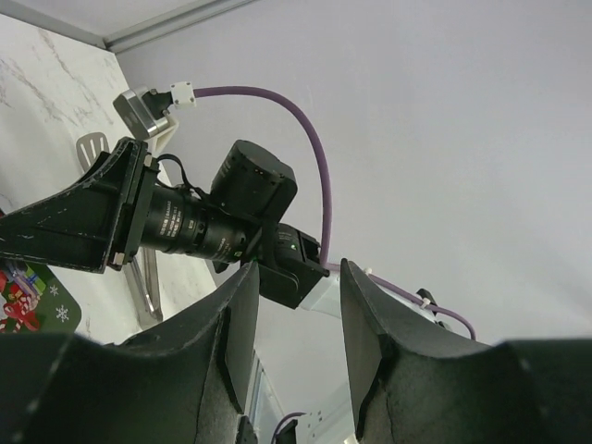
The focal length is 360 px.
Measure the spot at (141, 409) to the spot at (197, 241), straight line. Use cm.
29 centimeters
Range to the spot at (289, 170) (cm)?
I'd say 34 centimeters.
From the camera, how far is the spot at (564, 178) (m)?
Its depth is about 0.77 meters.
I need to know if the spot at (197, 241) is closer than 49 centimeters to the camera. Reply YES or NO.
YES
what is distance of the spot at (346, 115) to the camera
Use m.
Roughly 0.75 meters from the viewpoint.
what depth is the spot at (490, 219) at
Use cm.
The depth is 81 centimeters.
